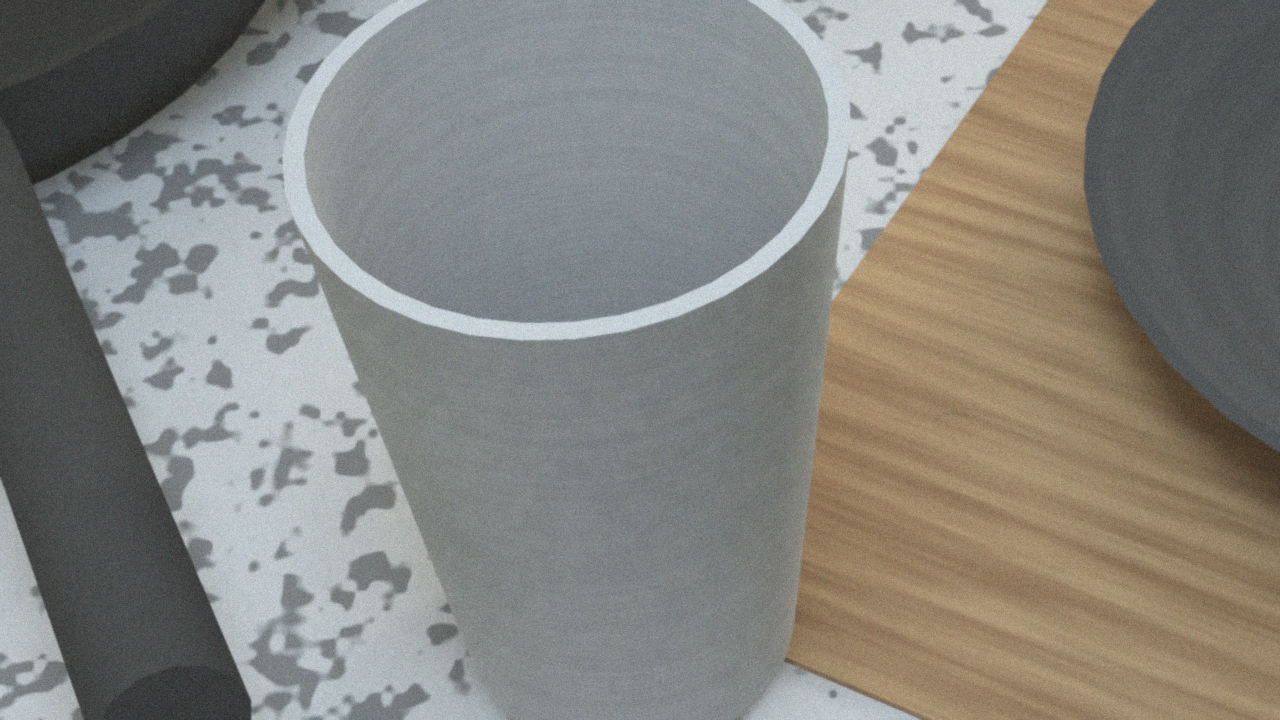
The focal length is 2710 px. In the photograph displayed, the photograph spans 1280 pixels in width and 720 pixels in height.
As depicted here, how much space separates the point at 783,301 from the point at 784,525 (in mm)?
58

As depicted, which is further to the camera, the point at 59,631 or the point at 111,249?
the point at 111,249

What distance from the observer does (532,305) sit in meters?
0.438

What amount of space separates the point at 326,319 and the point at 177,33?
65 mm

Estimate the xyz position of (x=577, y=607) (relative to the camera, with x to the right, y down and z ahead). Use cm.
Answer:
(-0.9, 3.7, 40.1)

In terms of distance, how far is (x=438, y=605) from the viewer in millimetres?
462

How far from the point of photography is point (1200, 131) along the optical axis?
50.4 centimetres

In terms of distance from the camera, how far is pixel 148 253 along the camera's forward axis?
1.727ft

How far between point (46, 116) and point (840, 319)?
0.155 metres

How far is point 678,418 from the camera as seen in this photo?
0.366 m

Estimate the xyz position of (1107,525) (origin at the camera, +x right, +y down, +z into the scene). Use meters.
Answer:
(0.080, 0.028, 0.461)

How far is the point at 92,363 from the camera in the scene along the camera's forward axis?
0.429 meters

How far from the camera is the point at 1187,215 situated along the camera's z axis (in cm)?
49.0

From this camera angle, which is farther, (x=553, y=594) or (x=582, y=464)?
(x=553, y=594)

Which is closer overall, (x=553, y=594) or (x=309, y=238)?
(x=309, y=238)

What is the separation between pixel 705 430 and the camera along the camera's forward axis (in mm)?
371

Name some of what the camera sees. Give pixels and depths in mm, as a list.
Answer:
- cup (605, 435): 365 mm

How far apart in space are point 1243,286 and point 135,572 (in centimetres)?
21.1
